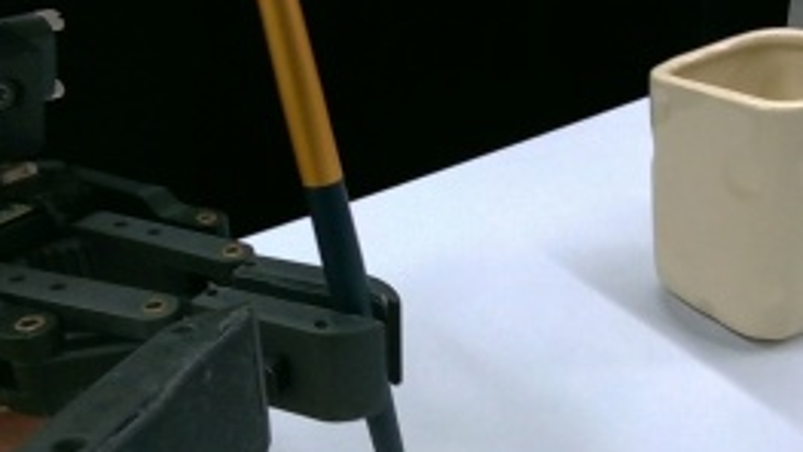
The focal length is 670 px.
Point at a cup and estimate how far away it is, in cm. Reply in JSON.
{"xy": [783, 105], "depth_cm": 22.2}
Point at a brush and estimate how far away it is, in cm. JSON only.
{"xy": [279, 16], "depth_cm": 11.7}
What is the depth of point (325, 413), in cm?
13.7
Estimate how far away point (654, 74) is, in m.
0.27
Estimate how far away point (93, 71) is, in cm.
72.1
